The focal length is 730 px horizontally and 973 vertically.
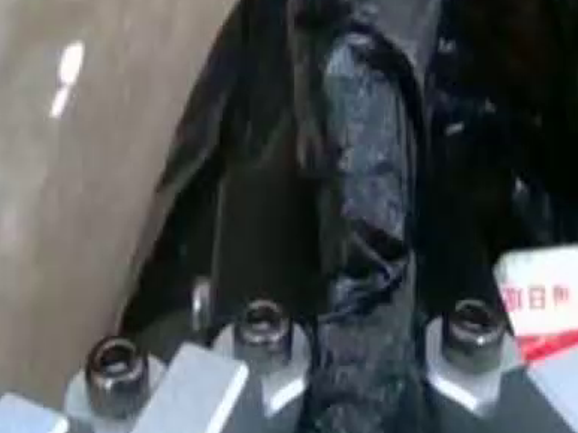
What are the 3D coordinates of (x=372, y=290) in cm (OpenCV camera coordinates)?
(1.1, 0.7, 9.6)

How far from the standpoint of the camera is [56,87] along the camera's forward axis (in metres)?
0.39

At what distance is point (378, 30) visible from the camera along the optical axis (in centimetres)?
10.9

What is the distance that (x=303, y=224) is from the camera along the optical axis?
10.6 centimetres

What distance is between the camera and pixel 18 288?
1.185 ft

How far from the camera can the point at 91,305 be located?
14.64 inches

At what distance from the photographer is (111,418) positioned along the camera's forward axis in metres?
0.09

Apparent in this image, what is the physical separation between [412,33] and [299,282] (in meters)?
0.03

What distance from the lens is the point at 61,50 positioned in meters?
0.40

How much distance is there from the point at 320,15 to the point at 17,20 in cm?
32.8

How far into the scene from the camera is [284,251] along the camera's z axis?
10.3 cm

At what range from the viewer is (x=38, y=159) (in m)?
0.38

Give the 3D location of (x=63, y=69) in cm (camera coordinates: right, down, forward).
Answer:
(-12.4, -6.1, 39.5)

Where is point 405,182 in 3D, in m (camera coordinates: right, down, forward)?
(0.016, -0.004, 0.103)
